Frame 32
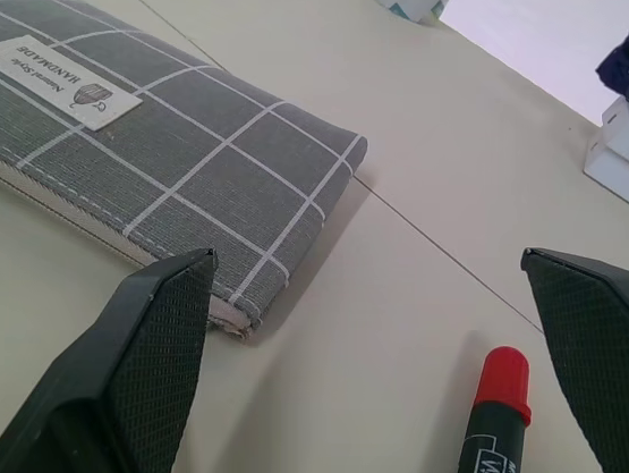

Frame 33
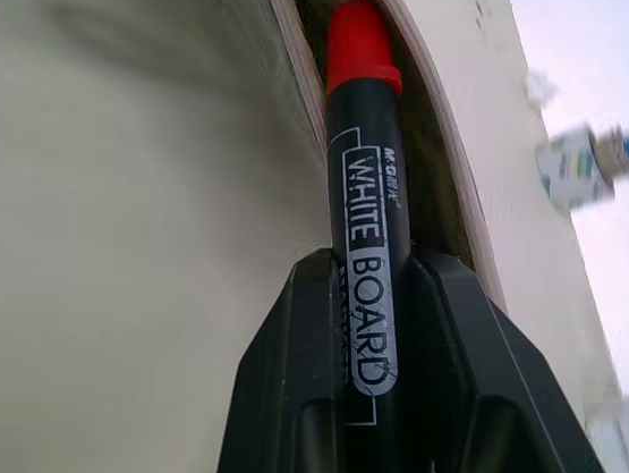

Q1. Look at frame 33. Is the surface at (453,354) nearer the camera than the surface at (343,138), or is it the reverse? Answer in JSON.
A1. {"value": "surface at (453,354)"}

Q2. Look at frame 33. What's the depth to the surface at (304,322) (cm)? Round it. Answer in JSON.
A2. {"value_cm": 7}

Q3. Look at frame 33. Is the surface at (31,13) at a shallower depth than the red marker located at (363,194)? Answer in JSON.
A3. {"value": false}

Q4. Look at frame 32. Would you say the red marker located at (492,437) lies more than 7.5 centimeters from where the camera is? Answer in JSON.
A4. {"value": true}

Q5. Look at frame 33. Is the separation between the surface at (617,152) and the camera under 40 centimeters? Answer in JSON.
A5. {"value": false}

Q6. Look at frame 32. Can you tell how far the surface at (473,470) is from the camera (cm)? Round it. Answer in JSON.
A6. {"value_cm": 13}

